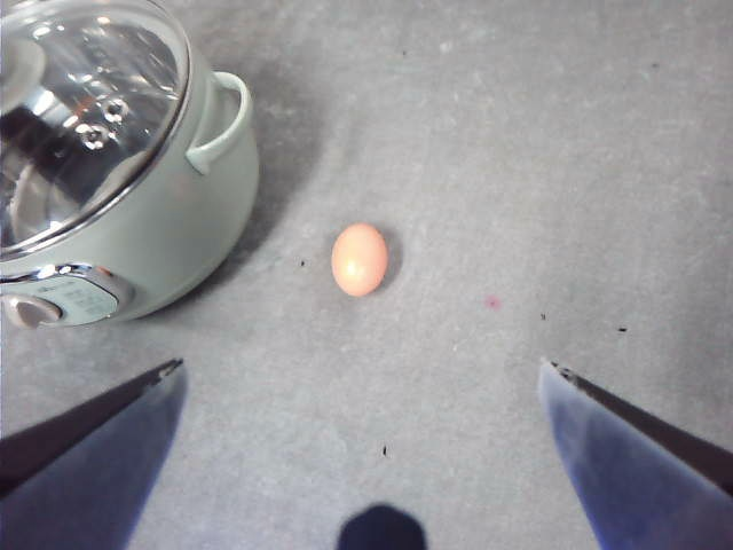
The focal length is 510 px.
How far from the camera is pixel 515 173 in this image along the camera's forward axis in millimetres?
423

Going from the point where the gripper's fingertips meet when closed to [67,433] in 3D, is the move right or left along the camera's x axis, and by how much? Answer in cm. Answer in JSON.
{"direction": "left", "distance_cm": 5.2}

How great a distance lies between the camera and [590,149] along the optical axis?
41.9 centimetres

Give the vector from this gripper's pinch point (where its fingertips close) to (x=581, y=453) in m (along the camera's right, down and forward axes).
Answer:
(0.045, 0.013, -0.021)

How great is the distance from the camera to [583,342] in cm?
35.9

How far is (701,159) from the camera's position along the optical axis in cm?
39.7

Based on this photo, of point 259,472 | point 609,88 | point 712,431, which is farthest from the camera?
point 609,88

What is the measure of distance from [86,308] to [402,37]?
37.3 cm

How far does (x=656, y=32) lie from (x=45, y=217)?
0.547 meters

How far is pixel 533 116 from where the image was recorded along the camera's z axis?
44.2cm

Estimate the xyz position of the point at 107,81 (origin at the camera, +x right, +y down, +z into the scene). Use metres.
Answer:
(-0.214, -0.153, 0.414)

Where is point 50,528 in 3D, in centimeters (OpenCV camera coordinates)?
(-5.0, 3.9, 7.9)

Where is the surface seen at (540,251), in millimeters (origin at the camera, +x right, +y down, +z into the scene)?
(125, -17, 392)

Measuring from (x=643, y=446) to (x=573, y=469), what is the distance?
0.088ft

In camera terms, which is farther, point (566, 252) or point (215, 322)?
point (215, 322)

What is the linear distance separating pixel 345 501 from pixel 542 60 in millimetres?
401

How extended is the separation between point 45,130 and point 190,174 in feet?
0.540

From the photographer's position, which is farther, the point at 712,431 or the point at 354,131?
the point at 354,131

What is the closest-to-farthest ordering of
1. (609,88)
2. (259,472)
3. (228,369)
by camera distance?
(259,472), (228,369), (609,88)

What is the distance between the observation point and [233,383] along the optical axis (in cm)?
39.5

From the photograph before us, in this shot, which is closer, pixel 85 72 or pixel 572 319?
pixel 572 319

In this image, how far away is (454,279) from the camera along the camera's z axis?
397 millimetres

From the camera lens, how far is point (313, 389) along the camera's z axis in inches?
15.05

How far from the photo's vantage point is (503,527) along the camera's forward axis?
0.323 metres

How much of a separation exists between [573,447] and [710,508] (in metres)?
0.038

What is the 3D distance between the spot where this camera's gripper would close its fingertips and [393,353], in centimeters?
25.1

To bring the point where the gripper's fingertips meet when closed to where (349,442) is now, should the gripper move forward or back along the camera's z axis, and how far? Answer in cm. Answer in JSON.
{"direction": "forward", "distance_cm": 22.8}
